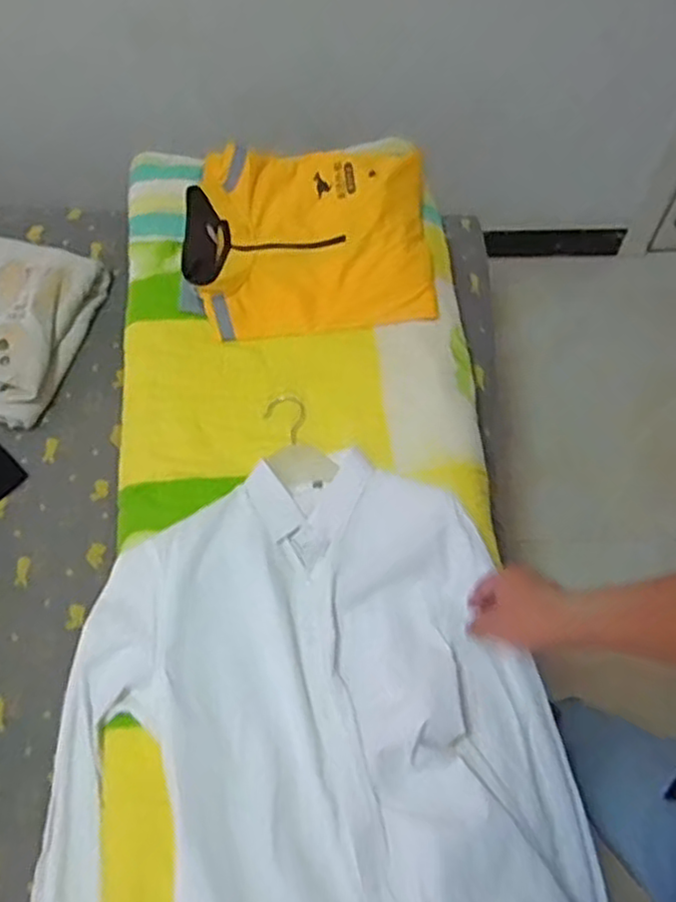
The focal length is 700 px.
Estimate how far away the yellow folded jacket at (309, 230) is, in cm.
108.0
